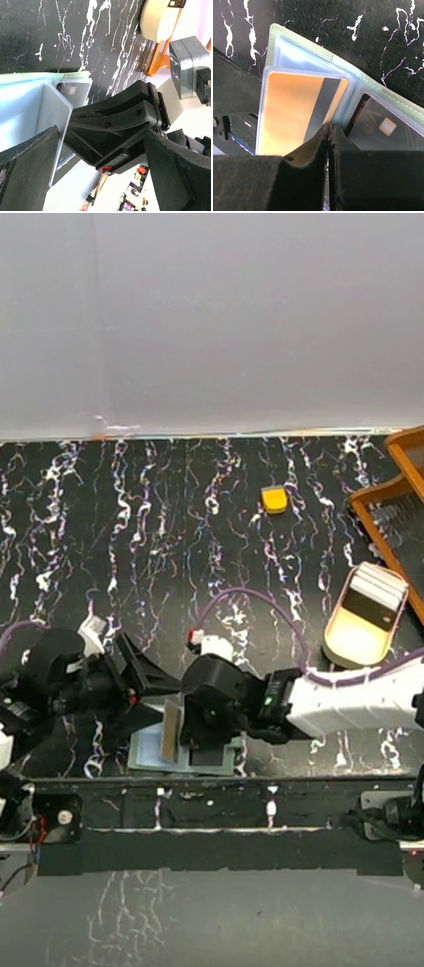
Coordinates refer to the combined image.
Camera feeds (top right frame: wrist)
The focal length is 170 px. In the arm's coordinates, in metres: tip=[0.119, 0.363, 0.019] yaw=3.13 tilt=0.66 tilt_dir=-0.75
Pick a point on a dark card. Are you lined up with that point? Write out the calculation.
Dark card: at (391, 129)
Going straight down, the gripper lands at: (329, 126)
Offset right in the picture ≈ 0.051 m
Offset up in the picture ≈ 0.015 m
Picture right, in the arm's axes = (cos(yaw), sin(yaw)) = (cos(3.13), sin(3.13)) = (-1.000, 0.012)
Picture up, in the arm's axes = (-sin(yaw), cos(yaw)) = (-0.012, -1.000)
Move = offset right * picture right + offset up * picture up = 0.051 * (-1.000, 0.012) + 0.015 * (-0.012, -1.000) = (-0.051, -0.014) m
Target = tip + move = (0.119, 0.363) + (-0.051, -0.014) = (0.068, 0.349) m
Distance to move = sqrt((-0.051)^2 + (-0.014)^2) = 0.053 m
Lined up (within 0.02 m)? 0.053 >= 0.02, so no
